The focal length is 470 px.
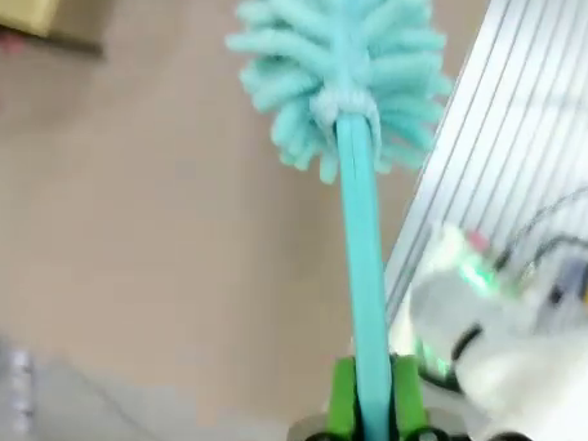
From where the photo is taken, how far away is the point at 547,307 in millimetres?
697

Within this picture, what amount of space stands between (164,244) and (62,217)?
138 mm

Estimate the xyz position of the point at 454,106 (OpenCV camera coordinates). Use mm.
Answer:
(232, -170, 646)

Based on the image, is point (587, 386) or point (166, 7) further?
point (166, 7)

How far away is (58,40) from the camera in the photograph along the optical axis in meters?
0.487

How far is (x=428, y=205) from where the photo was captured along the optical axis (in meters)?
0.671

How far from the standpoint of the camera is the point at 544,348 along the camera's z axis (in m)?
0.403

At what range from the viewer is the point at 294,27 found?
12.7 cm

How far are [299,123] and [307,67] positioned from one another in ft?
0.063

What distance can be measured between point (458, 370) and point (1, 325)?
615mm

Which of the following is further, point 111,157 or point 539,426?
point 111,157

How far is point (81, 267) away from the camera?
54.7 cm

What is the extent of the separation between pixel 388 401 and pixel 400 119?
86 mm

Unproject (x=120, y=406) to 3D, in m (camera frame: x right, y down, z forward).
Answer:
(-0.666, 0.682, 1.583)

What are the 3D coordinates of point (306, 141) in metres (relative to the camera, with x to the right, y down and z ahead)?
(0.004, -0.025, 0.147)

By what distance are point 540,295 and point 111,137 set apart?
2.231 ft

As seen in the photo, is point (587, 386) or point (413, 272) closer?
point (587, 386)

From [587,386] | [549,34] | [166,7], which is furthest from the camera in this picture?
[549,34]

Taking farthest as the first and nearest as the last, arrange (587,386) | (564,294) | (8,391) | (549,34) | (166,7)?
(8,391)
(564,294)
(549,34)
(166,7)
(587,386)

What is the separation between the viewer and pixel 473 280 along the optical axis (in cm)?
61.5

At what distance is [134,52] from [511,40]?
1.735ft

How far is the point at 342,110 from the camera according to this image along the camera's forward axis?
13.0 centimetres

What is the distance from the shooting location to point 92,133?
1.679 feet
